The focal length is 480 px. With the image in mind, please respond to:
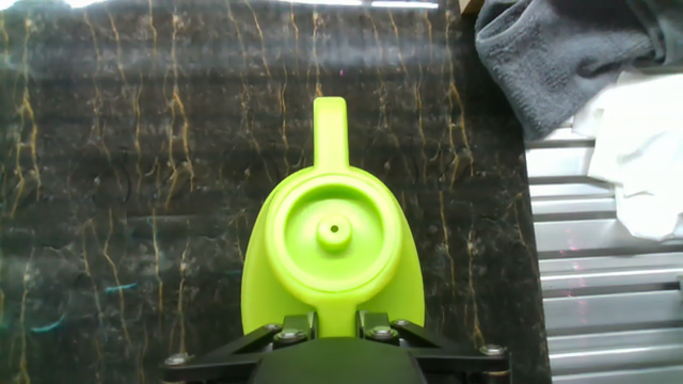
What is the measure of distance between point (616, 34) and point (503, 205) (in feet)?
0.695

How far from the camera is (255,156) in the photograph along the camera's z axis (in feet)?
1.641

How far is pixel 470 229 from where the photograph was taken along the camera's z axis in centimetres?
51.1

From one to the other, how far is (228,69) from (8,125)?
224 millimetres

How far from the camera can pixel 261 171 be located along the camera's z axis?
0.499 m

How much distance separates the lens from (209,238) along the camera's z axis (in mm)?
486

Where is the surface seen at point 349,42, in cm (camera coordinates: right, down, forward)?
(0.5, -15.8, 52.5)

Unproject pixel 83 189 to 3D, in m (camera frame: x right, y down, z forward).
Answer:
(-0.259, 0.002, 0.481)

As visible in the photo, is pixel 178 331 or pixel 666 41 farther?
pixel 666 41

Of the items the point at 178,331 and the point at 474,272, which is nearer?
the point at 178,331

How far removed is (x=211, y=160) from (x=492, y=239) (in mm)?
305

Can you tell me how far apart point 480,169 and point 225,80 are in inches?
11.31

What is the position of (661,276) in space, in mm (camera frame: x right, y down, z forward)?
(344, 97, 526)

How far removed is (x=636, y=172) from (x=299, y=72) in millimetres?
380

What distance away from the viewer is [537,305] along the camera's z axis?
50.8cm

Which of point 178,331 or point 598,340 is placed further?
point 598,340

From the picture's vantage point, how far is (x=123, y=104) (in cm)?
49.5

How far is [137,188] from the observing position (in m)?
0.486

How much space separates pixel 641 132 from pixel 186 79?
1.604 ft

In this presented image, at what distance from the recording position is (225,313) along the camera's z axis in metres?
0.478

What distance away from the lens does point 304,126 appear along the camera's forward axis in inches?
20.04
